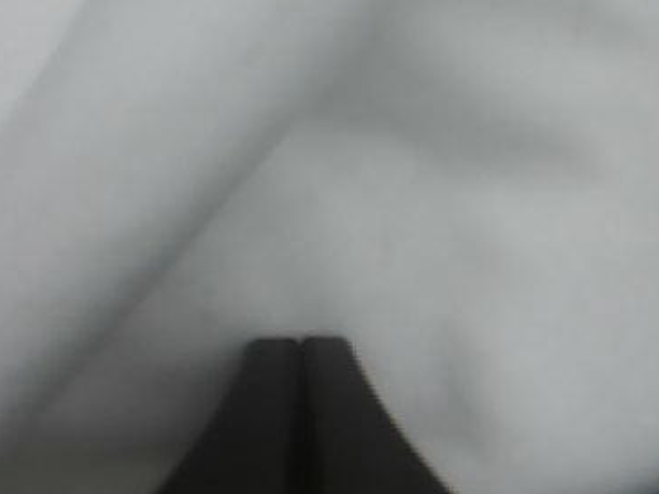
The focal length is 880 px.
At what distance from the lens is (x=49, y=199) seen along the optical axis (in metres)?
0.10

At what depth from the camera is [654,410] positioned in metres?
0.14

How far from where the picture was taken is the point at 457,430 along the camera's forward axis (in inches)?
5.16

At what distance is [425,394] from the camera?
0.427 feet

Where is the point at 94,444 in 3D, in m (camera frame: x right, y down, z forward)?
(-0.031, 0.026, 0.120)

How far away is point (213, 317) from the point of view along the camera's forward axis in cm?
12.2

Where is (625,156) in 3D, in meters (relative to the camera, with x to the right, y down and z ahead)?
(0.043, -0.013, 0.130)

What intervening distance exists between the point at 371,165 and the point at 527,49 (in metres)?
0.03

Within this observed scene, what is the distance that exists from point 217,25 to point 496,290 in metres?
0.06

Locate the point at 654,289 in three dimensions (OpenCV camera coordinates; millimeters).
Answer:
(48, 6, 133)

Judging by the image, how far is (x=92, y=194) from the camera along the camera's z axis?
0.349 ft

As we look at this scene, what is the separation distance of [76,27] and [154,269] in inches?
1.29

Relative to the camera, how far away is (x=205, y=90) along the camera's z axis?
0.356 feet

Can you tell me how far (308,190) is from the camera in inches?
4.82

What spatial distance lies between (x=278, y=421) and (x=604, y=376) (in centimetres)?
6.0

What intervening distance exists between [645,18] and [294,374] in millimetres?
73

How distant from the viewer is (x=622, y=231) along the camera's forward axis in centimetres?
13.2

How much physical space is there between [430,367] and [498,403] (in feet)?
0.04
